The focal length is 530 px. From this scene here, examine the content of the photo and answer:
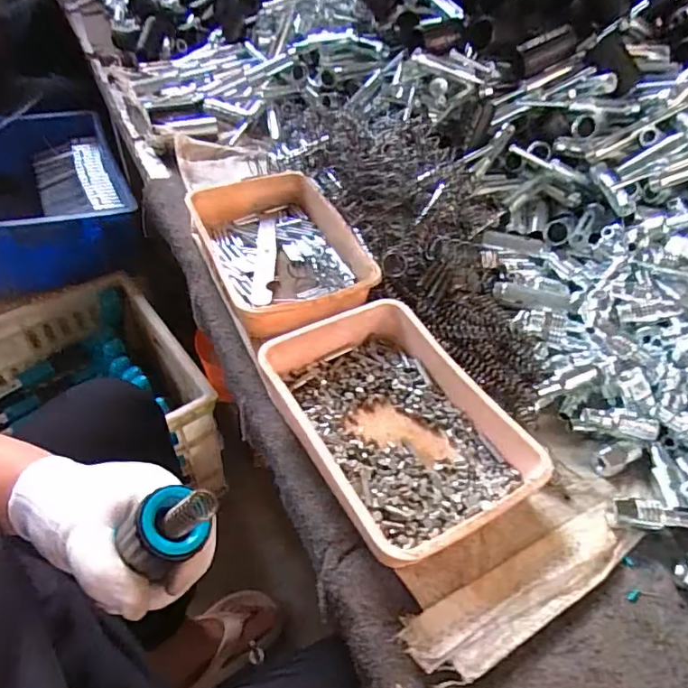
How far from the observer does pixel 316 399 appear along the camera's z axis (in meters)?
0.434

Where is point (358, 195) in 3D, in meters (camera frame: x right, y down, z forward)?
(0.015, -0.158, 0.581)

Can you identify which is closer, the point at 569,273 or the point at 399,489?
the point at 399,489

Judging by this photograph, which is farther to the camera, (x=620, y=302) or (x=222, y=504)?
(x=222, y=504)

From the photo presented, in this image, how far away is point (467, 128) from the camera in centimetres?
59.9

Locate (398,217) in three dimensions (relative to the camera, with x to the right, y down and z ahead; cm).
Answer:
(5.7, -13.4, 58.2)

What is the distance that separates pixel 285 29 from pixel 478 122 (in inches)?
13.17

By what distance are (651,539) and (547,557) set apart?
0.261ft

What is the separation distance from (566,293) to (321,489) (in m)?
0.316

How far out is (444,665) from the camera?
1.004ft

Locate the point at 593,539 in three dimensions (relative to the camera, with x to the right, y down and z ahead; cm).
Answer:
(17.2, 13.6, 37.2)

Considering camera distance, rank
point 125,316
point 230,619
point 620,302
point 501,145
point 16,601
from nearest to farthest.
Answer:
point 16,601 → point 620,302 → point 501,145 → point 230,619 → point 125,316

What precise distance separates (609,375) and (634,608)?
172 mm

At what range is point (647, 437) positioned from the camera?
16.32 inches

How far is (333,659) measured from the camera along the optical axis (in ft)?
1.425

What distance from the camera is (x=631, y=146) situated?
602mm

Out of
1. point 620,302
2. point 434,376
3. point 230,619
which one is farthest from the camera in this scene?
point 230,619

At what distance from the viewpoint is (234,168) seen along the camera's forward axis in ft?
2.242

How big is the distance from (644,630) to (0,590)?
0.378m

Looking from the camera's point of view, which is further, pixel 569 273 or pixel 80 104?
pixel 80 104

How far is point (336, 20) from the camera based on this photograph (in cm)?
72.7

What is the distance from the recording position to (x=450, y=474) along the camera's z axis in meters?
0.397

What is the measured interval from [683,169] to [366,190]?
1.066 feet
